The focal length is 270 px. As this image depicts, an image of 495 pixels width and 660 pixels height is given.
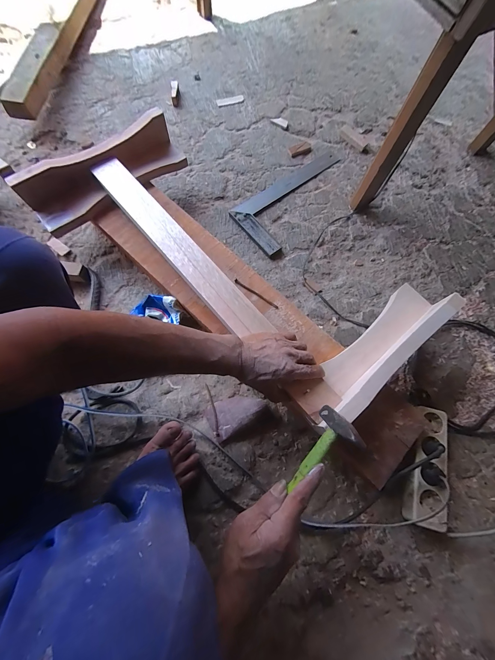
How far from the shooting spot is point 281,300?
0.526m

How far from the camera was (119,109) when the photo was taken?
0.748 meters

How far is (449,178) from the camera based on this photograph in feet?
2.346

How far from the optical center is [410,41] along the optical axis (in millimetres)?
874

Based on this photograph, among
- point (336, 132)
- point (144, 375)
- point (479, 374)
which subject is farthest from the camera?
point (336, 132)

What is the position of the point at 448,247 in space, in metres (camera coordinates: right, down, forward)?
(0.490, -0.201, 0.648)

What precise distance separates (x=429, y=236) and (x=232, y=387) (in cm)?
60.4

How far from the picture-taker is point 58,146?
713 mm

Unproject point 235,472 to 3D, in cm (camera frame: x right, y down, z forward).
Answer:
(-2.3, 26.4, 49.2)

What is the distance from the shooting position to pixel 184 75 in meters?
0.786

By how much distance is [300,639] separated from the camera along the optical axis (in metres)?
0.428

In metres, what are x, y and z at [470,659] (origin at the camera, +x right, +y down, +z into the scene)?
(0.346, 0.511, 0.411)

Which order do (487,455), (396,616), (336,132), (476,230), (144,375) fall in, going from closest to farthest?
1. (144,375)
2. (396,616)
3. (487,455)
4. (476,230)
5. (336,132)

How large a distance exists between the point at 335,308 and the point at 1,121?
99.4 centimetres

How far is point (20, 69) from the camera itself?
62.9cm

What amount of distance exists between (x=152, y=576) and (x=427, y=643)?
1.867 ft

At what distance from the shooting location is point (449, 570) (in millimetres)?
452

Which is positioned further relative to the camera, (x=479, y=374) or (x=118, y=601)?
(x=479, y=374)

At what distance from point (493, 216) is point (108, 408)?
101.2 centimetres

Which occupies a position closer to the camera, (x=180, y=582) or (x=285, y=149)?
(x=180, y=582)

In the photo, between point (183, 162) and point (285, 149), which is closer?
point (183, 162)

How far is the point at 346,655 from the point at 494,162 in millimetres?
1148

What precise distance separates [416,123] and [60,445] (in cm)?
87.8
